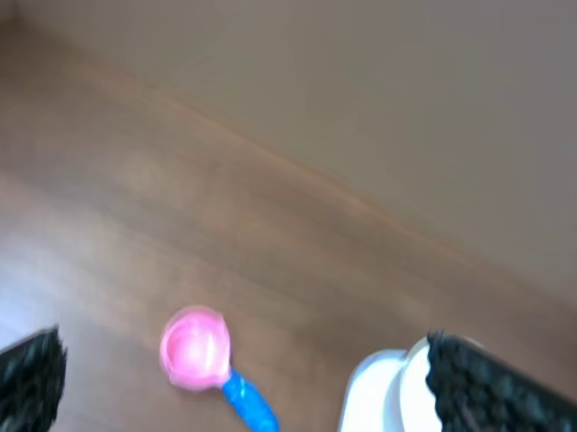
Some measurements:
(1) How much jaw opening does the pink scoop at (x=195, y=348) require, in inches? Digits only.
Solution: 3.0
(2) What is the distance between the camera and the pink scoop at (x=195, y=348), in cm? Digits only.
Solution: 43.4
